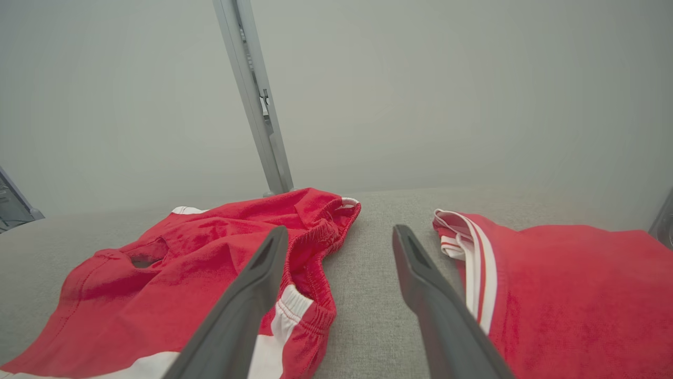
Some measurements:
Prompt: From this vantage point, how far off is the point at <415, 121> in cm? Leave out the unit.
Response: 57.8

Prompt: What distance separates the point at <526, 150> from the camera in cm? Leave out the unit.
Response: 57.1

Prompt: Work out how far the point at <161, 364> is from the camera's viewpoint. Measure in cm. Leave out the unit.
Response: 17.6

